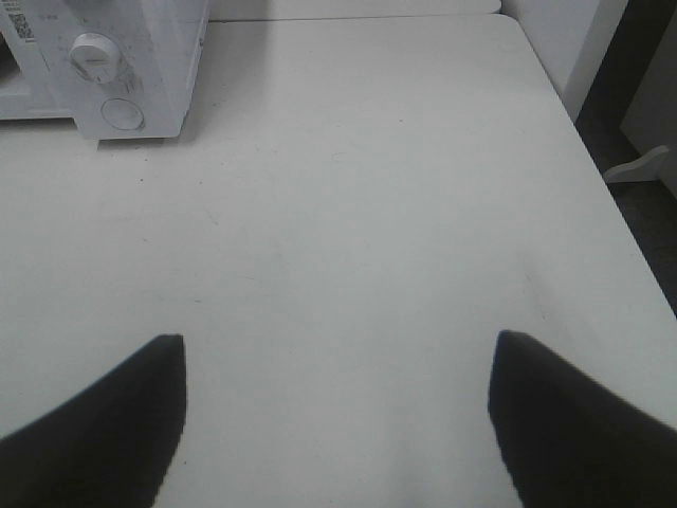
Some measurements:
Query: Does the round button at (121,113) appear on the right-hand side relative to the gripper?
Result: No.
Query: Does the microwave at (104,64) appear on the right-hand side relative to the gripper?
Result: No.
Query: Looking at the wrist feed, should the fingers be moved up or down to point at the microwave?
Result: Up.
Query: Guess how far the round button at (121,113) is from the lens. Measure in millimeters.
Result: About 493mm.
